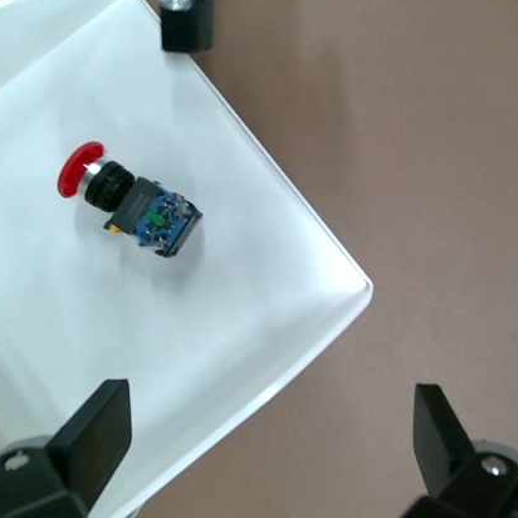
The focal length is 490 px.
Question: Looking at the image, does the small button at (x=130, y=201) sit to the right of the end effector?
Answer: no

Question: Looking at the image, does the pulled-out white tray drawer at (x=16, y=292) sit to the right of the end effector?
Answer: no

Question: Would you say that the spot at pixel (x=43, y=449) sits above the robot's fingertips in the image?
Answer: No.

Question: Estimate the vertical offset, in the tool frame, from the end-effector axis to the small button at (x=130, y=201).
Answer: Move the gripper 55 mm up.

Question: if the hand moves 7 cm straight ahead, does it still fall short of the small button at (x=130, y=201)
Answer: yes

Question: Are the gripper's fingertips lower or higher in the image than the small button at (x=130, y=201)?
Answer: In the image, the gripper's fingertips appear lower than the small button at (x=130, y=201).

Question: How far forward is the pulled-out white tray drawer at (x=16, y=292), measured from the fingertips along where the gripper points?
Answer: The pulled-out white tray drawer at (x=16, y=292): 143 mm.

